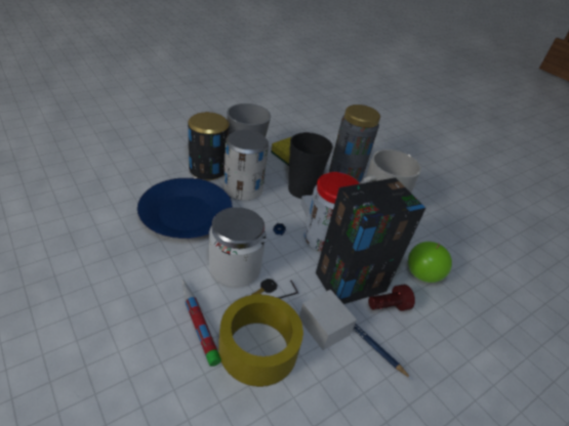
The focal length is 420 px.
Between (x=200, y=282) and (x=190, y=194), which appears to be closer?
(x=200, y=282)

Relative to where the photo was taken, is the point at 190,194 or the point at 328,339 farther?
the point at 190,194

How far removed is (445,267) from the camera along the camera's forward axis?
63.3 cm

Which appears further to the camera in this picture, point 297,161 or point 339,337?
point 297,161

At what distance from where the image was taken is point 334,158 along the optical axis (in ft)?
2.694

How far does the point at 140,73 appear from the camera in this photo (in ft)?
3.621

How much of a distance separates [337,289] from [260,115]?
39.2 cm

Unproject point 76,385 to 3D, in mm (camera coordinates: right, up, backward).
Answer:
(-241, -200, -471)

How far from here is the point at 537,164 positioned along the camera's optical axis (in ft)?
3.292

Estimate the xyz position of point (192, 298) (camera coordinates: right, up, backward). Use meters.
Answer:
(-0.126, -0.117, -0.564)

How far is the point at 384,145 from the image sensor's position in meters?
0.977

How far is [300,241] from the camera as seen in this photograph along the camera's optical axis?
70.1cm

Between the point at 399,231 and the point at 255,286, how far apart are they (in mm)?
221

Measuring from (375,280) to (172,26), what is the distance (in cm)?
120.4

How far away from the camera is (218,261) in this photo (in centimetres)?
57.8

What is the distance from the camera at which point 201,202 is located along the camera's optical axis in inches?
28.96

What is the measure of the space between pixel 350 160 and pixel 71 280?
1.702ft
